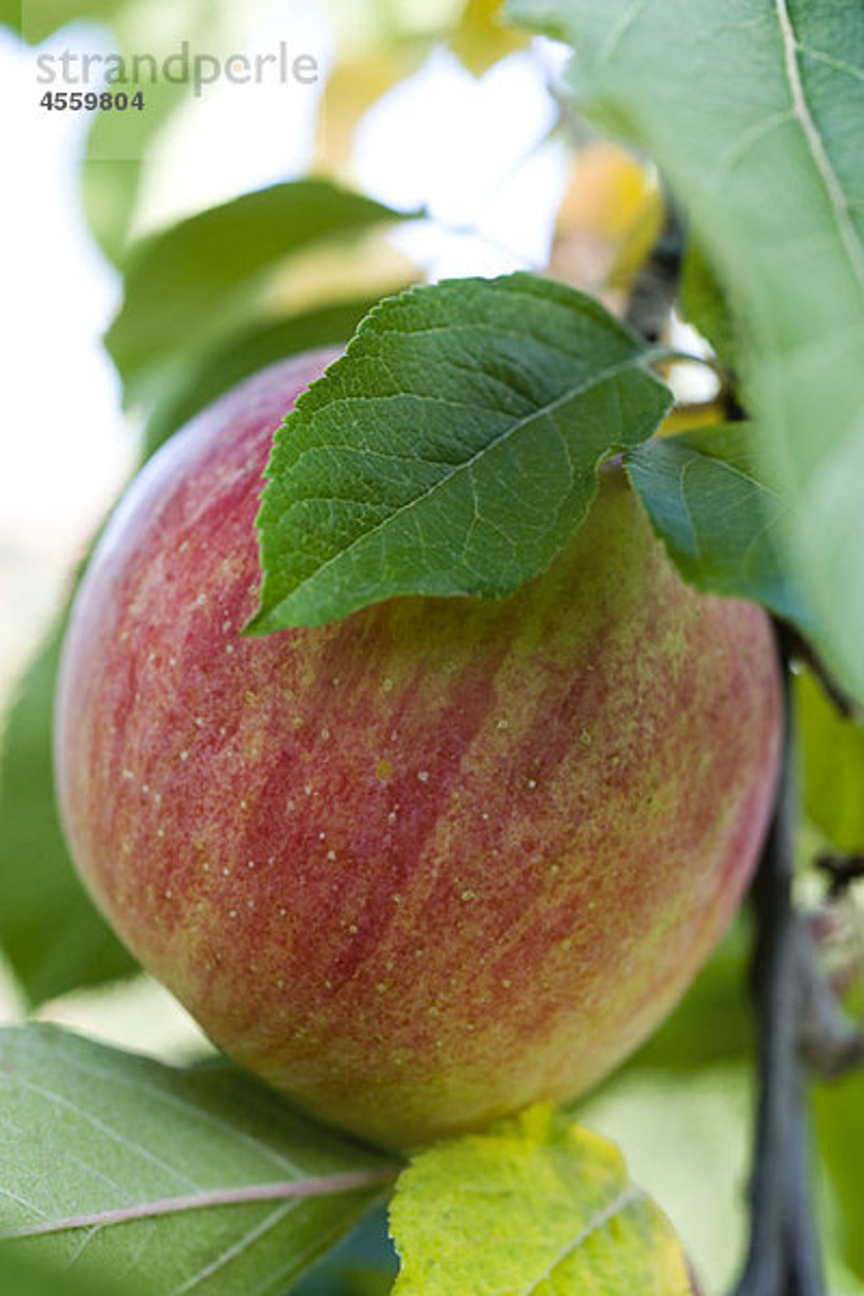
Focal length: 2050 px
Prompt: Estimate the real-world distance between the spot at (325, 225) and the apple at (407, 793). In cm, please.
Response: 11cm.

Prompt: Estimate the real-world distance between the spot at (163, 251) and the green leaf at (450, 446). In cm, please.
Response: 10cm.

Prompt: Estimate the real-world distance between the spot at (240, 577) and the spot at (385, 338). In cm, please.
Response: 3cm.

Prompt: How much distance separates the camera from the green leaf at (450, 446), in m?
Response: 0.21m.

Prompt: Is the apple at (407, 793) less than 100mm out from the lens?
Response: No.

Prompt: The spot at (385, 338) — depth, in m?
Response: 0.21m.

